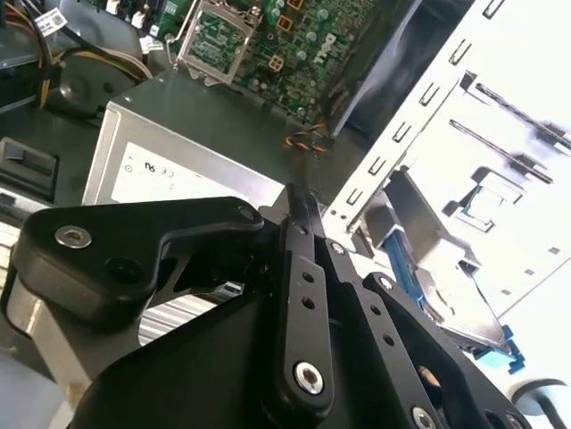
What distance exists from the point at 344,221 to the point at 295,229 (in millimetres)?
104

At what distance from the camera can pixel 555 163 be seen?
14.41 inches

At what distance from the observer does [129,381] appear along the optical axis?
0.054 meters

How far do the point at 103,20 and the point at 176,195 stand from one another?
0.661ft

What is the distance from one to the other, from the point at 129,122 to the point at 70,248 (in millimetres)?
152

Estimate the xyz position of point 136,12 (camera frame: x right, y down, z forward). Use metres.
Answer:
(-0.121, -0.164, 0.285)

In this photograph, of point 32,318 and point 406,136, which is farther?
point 406,136

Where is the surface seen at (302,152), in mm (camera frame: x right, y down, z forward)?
(15, -50, 285)

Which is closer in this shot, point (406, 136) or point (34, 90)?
point (406, 136)

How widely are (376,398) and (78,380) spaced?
0.055 meters

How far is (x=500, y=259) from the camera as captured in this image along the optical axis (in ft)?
1.464

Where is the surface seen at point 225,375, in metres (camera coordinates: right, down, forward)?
(-0.011, 0.029, 0.063)

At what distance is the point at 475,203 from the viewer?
385mm

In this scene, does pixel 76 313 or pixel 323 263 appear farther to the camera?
pixel 323 263

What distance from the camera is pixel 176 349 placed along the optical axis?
63 mm

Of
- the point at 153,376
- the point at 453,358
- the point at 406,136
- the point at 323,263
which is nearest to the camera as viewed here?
the point at 153,376

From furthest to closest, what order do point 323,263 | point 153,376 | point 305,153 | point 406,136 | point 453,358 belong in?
point 305,153 → point 406,136 → point 323,263 → point 453,358 → point 153,376

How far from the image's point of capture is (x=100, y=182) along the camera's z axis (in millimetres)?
220

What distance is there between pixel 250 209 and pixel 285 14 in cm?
24.4

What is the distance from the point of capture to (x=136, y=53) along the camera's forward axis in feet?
1.051

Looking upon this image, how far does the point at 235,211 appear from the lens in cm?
10.9

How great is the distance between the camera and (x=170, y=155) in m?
0.210

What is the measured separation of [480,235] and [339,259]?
367 mm
